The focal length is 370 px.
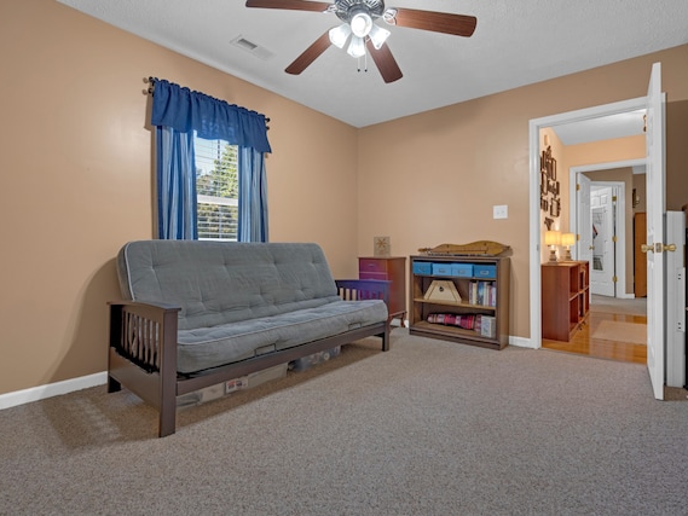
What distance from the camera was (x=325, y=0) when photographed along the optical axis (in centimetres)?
228

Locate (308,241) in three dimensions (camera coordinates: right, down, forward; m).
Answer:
(-0.38, -0.18, 4.01)

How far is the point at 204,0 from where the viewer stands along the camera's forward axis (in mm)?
2280

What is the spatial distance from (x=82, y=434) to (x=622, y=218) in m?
8.08

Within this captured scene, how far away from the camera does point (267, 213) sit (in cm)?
348

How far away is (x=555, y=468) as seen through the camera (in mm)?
1525

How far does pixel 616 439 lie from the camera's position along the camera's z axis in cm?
177

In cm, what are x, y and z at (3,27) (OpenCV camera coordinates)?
(-195, -132, 207)

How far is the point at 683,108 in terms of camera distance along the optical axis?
2803 mm

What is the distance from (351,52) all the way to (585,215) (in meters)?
5.70

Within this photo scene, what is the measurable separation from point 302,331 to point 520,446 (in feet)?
4.38

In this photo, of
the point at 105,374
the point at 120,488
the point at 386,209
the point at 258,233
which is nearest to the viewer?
the point at 120,488

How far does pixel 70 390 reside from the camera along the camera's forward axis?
2.30 m

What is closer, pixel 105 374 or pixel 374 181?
pixel 105 374

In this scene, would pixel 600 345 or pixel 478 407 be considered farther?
pixel 600 345

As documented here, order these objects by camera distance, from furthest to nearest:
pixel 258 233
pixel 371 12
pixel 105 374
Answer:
1. pixel 258 233
2. pixel 105 374
3. pixel 371 12

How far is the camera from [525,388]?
2421 millimetres

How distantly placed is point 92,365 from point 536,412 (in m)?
2.75

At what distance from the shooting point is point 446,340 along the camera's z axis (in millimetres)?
3685

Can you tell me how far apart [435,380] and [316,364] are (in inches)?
35.1

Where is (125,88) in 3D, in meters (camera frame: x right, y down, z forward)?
(-1.54, -1.19, 2.56)

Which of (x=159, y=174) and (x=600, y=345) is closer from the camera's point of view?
(x=159, y=174)

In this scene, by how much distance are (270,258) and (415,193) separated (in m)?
2.00
